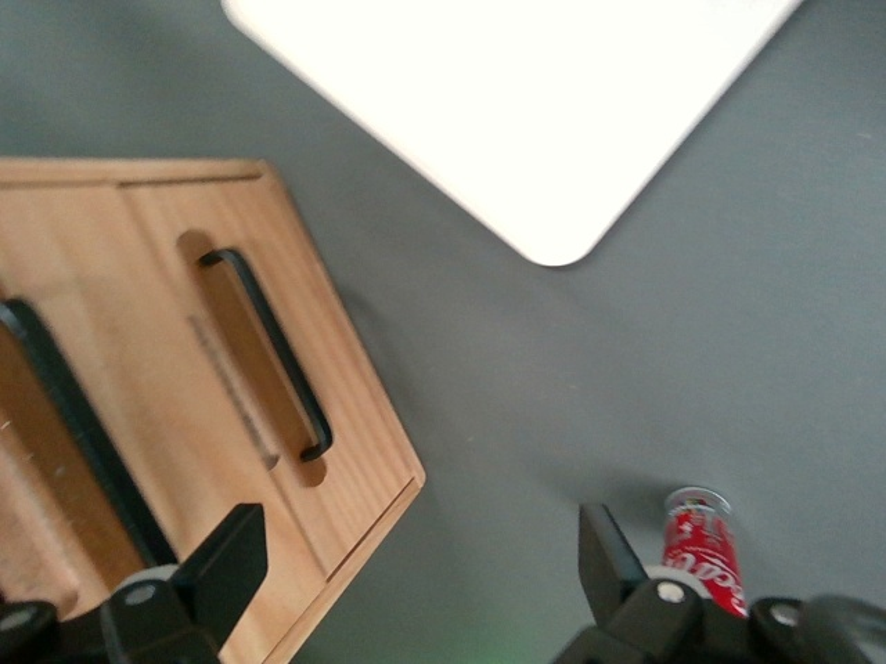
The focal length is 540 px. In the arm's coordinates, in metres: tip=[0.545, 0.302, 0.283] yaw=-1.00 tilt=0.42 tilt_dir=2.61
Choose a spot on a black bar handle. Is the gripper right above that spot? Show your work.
Black bar handle: at (20, 318)
Spot straight below the gripper: (577, 287)
Offset right in the image ≈ -0.210 m
Offset up in the image ≈ 0.034 m, ignoring height (the point only appears below the landing spot because of the viewpoint)
Image right, in the arm's axes = (cos(yaw), sin(yaw)) = (cos(-1.00), sin(-1.00)) = (0.540, -0.841)
Image up, in the arm's axes = (-sin(yaw), cos(yaw)) = (0.841, 0.540)
Move = offset right × image right + offset up × image up = -0.210 × (0.540, -0.841) + 0.034 × (0.841, 0.540) = (-0.085, 0.195) m
Goal = tip + move = (0.545, 0.302) + (-0.085, 0.195) = (0.460, 0.497) m
Length of the move = √((-0.085)² + 0.195²) = 0.213 m
Lined up (within 0.02 m)? 0.213 ≥ 0.02, so no
